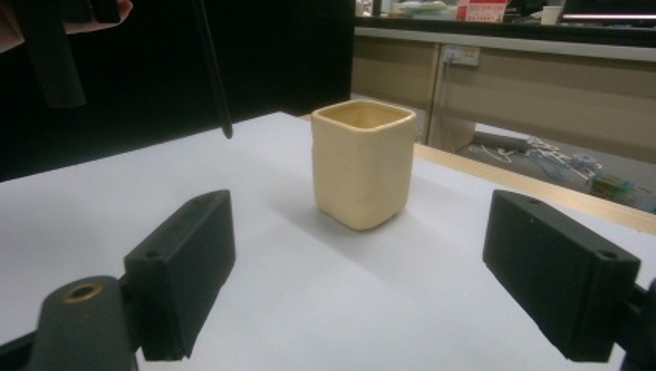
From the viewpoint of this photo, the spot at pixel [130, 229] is 34.8 cm away.
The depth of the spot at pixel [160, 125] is 82.2 cm.
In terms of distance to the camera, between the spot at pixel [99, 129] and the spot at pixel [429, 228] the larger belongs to the spot at pixel [99, 129].
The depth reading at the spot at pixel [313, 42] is 116.5 cm.
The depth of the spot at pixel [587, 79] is 128.7 cm.
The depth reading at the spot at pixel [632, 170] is 174.4 cm.
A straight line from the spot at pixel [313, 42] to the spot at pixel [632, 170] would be 178.9 cm long.
